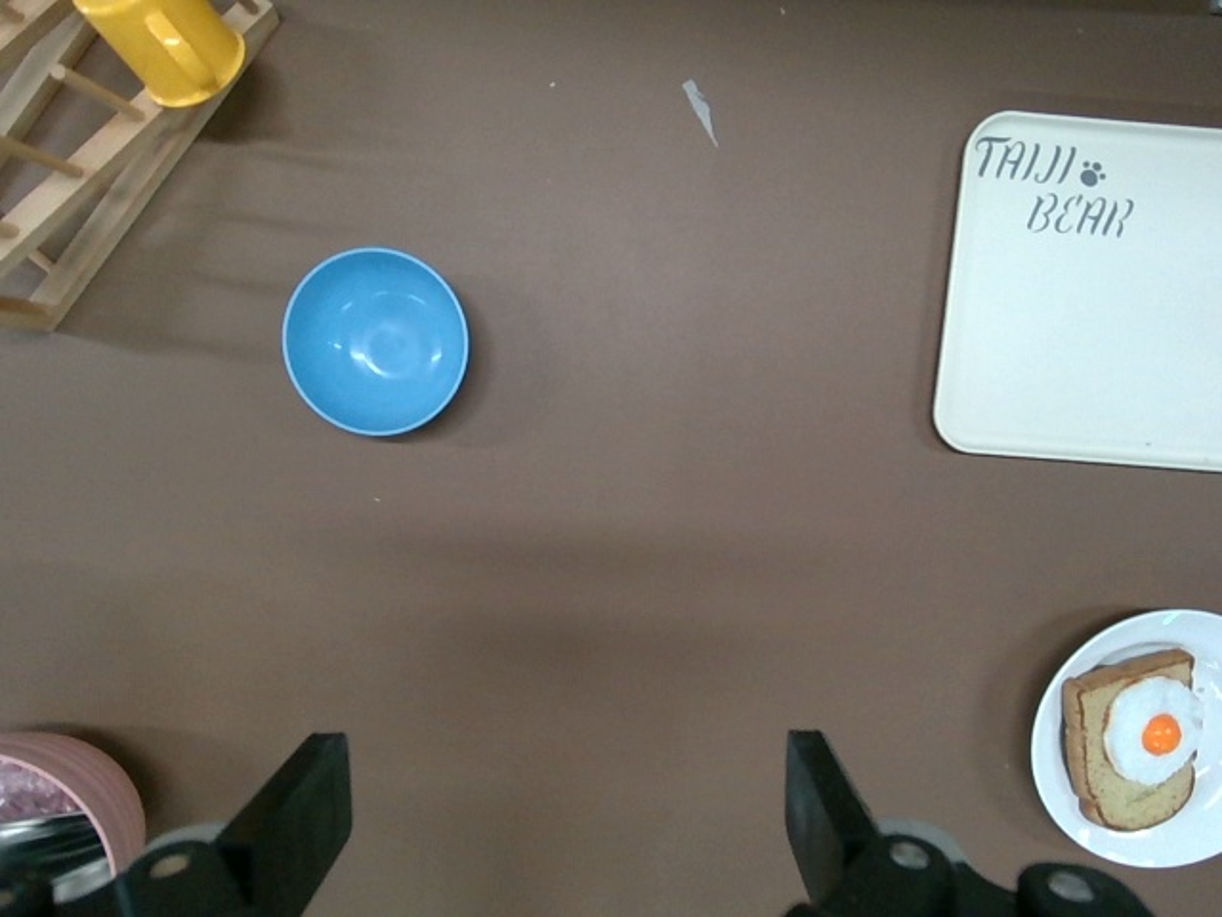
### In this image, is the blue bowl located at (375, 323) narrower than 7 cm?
no

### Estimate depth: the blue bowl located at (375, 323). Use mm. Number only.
570

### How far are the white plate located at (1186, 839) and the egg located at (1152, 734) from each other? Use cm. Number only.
11.2

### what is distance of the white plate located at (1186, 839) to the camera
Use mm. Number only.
623

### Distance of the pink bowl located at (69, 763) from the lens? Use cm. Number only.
55.3

